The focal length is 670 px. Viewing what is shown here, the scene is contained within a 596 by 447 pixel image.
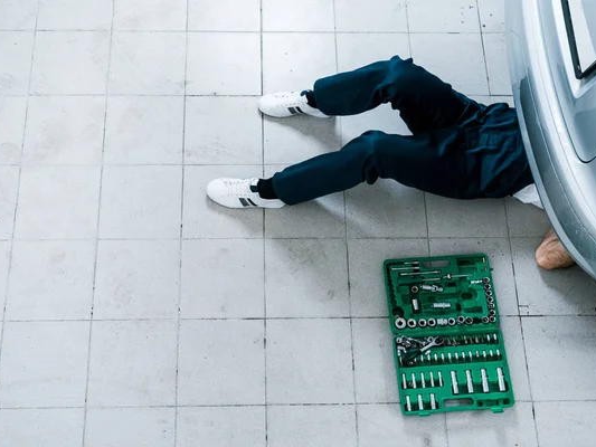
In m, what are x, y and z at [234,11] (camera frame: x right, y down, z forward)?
(-0.28, -0.93, 2.94)

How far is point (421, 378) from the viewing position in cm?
246

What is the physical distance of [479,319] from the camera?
8.27 feet

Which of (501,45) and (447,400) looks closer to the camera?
(447,400)

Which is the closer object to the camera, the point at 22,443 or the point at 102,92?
the point at 22,443

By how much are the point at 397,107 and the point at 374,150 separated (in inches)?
8.3

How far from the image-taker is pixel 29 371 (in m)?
2.42

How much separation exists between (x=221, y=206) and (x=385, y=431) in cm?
105

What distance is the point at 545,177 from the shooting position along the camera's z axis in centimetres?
203

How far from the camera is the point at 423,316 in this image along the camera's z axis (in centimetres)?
252

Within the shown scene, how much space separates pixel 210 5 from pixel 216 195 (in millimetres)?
916

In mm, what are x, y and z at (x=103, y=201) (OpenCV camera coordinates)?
(-772, -86, 2638)

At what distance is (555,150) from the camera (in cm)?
190

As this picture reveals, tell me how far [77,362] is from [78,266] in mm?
365

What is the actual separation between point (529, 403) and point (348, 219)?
96 cm

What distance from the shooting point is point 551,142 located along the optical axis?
191cm

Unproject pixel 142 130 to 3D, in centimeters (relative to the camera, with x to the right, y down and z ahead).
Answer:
(-64, -38, 274)

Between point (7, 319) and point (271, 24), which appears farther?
point (271, 24)

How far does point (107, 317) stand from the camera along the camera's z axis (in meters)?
2.50

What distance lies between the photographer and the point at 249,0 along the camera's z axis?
296 centimetres

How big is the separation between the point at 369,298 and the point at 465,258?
409 millimetres
